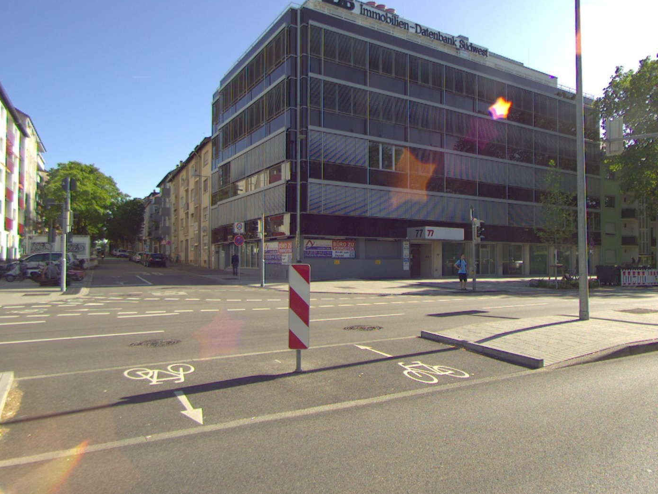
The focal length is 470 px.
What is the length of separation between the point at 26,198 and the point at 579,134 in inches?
2601

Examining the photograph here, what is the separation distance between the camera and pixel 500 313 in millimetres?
11057

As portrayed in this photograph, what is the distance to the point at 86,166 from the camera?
73.6 m

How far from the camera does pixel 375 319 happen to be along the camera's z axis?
10.2m

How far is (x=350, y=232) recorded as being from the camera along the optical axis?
31.5 metres

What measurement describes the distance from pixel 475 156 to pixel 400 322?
103ft

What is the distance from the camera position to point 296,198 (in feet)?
96.5

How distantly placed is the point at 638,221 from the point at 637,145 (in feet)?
64.0

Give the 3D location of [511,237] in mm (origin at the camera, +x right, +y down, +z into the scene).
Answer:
(15713, -820, 40017)

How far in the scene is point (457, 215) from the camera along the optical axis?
3653 centimetres

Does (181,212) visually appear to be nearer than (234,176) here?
No

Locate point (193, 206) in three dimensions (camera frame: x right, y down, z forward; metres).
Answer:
(-15.10, -4.36, 52.49)

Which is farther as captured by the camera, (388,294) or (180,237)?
(180,237)

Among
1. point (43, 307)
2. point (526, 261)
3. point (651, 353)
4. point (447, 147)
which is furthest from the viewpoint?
point (526, 261)

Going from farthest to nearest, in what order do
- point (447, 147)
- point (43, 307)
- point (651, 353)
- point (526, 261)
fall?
1. point (526, 261)
2. point (447, 147)
3. point (43, 307)
4. point (651, 353)

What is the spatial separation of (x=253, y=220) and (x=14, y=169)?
38.3m

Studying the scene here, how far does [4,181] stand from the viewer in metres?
48.2

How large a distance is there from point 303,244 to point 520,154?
22353 millimetres

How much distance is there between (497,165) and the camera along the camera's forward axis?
38.9 m

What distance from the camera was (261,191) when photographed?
108ft

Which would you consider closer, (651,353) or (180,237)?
(651,353)

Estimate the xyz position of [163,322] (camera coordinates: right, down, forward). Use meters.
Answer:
(-3.44, 1.51, 9.83)

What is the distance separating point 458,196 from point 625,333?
29.7 m
